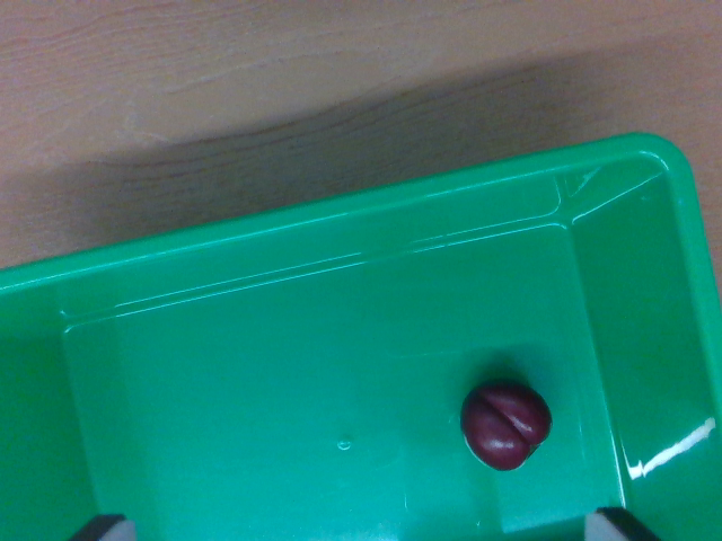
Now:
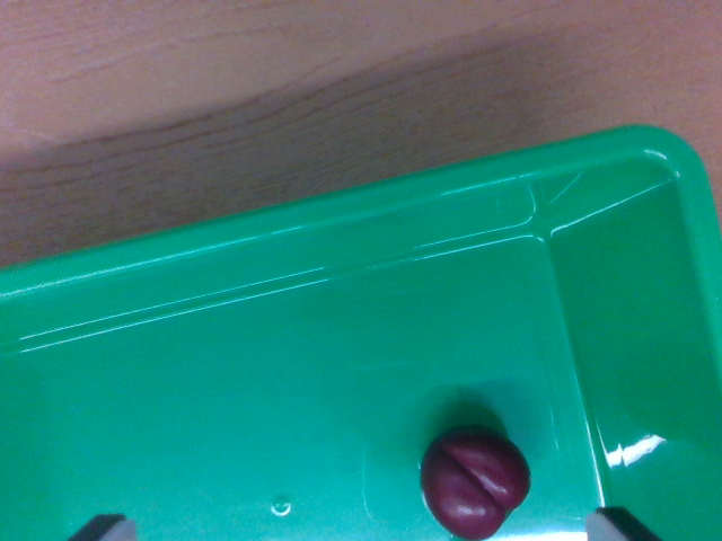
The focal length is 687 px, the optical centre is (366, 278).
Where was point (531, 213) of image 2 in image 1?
[557, 205]
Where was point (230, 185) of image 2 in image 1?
[308, 179]
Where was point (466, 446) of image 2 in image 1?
[499, 393]
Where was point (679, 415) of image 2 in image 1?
[671, 362]
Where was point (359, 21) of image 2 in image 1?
[416, 46]
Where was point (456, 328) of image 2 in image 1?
[492, 300]
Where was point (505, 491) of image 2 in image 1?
[531, 430]
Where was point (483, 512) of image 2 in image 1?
[512, 445]
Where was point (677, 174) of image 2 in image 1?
[666, 168]
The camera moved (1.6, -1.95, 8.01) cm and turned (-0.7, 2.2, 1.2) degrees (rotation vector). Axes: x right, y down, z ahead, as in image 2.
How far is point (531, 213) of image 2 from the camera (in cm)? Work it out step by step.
Match in image 1: (557, 205)
Lens distortion: small
With the camera's turn undone = (557, 205) rotated by (0.7, -2.2, -1.2) degrees = (527, 194)
Shift in y = 194 - 213 = -19 px
Pixels from centre = 194 - 278 = -84 px
Depth = (focal length * move down - pixels from centre * move ahead) / shift = (687 * (-1.95) - (-84) * 8.01) / (-19) = (-1339.65 - (-672.84)) / (-19) = -666.81 / (-19) = 35.1 cm
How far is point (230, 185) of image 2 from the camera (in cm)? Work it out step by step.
Match in image 1: (308, 179)
Lens distortion: small
With the camera's turn undone = (308, 179) rotated by (0.7, -2.2, -1.2) degrees = (279, 172)
Shift in x = 279 - 230 = 49 px
Pixels from centre = 279 - 366 = -87 px
Depth = (focal length * move right - pixels from centre * move ahead) / shift = (687 * 1.6 - (-87) * 8.01) / 49 = (1099.2 - (-696.87)) / 49 = 1796.07 / 49 = 36.7 cm
